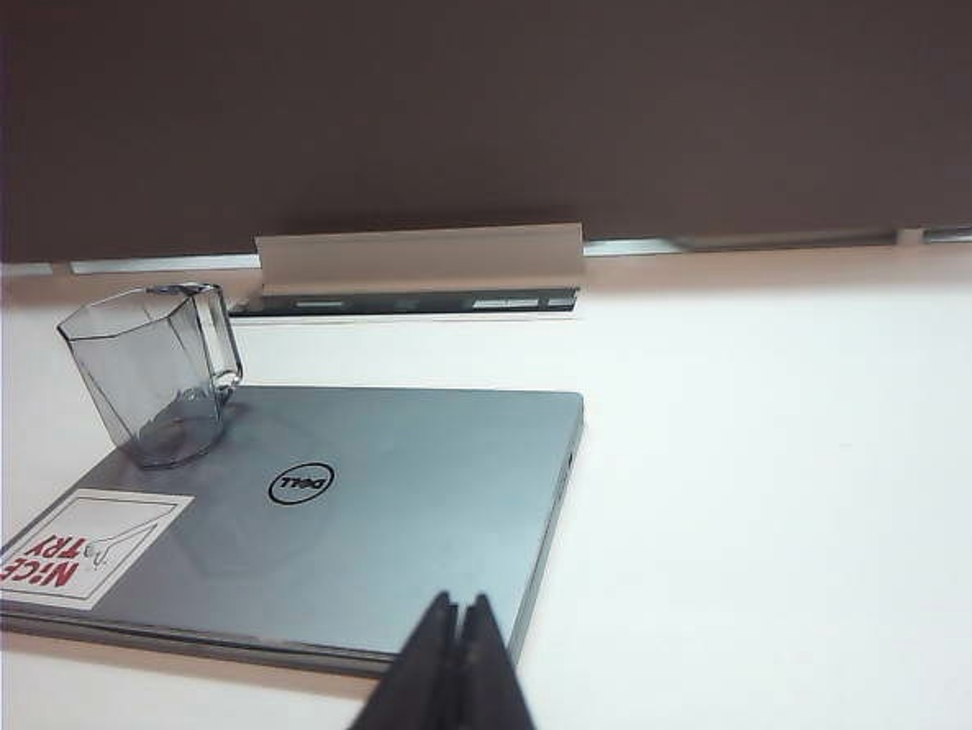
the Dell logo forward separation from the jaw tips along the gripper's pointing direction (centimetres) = 28.4
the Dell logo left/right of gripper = left
